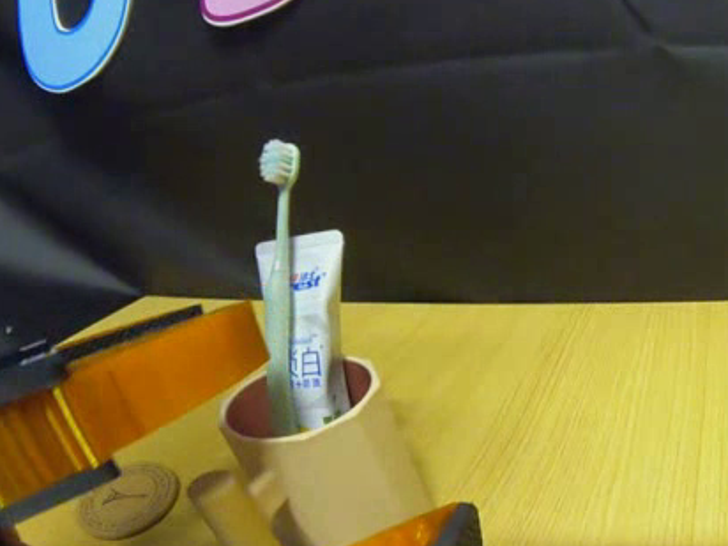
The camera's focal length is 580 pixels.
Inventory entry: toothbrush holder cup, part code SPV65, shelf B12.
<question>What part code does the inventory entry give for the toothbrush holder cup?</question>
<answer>SPV65</answer>
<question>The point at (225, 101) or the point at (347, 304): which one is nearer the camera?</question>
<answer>The point at (225, 101)</answer>
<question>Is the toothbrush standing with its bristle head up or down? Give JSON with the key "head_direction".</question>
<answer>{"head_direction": "up"}</answer>
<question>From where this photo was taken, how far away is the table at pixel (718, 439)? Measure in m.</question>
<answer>0.238 m</answer>
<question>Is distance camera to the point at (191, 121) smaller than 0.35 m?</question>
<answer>No</answer>
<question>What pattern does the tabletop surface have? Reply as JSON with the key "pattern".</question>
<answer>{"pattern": "wood grain"}</answer>
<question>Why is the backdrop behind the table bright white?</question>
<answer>The backdrop behind the table is black, not white.</answer>
